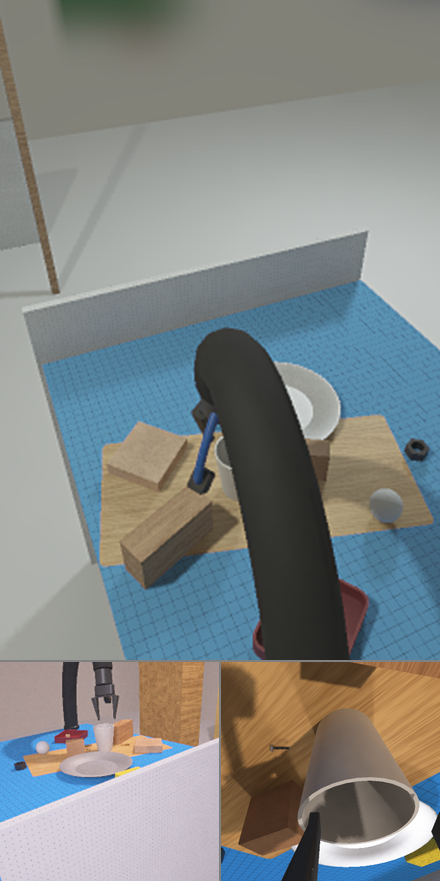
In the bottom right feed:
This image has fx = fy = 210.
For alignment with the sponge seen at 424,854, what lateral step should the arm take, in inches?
right by 5.9 inches
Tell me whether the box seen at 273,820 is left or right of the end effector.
left
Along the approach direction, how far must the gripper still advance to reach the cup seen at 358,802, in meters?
0.069 meters
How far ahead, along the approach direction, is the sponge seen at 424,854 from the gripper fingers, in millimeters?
158 millimeters
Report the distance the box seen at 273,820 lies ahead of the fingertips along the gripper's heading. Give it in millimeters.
82 millimeters
